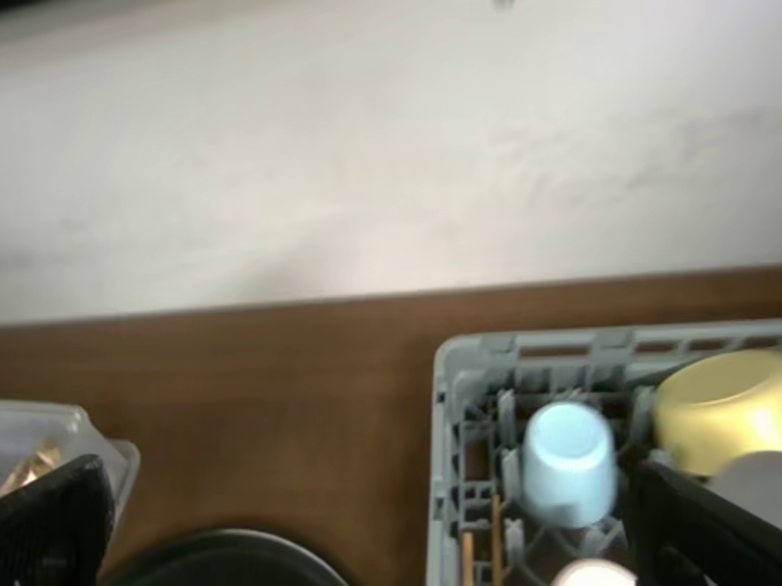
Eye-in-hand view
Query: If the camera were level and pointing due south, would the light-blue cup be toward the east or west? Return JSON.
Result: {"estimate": "west"}
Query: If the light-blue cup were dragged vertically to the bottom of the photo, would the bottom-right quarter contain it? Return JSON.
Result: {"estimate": "yes"}
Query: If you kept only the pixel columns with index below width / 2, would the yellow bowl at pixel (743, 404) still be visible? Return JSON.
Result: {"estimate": "no"}
